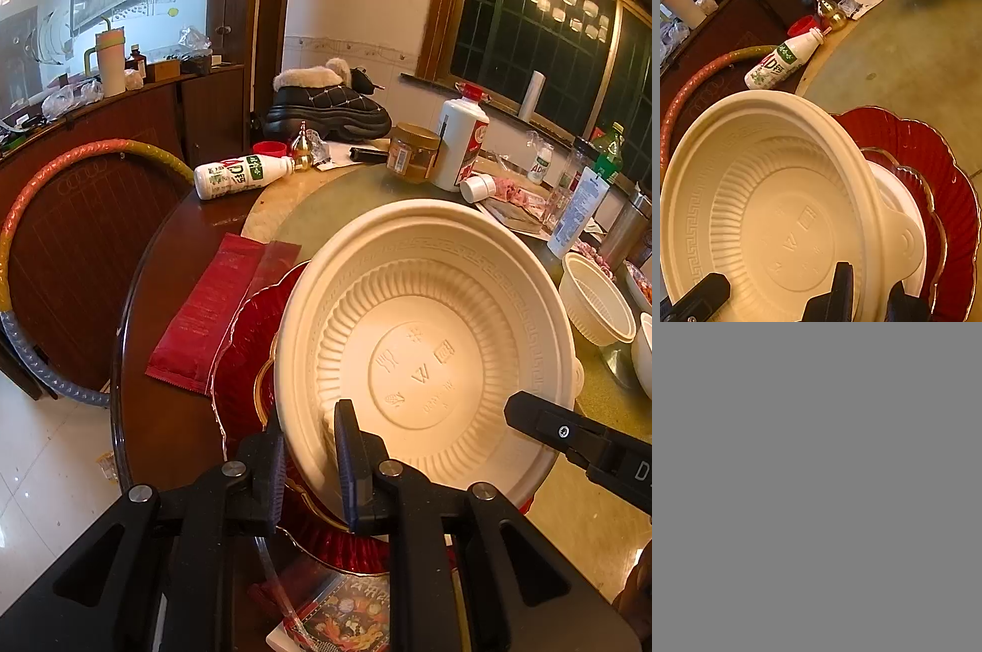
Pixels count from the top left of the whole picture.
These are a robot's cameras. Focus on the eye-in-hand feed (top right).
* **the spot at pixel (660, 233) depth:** 16 centimetres.
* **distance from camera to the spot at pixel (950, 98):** 27 centimetres.
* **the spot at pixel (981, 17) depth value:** 31 centimetres.
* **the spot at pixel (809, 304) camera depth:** 9 centimetres.
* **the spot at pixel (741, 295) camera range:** 17 centimetres.
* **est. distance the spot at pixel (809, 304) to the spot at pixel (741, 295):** 10 centimetres.
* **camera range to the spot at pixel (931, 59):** 31 centimetres.
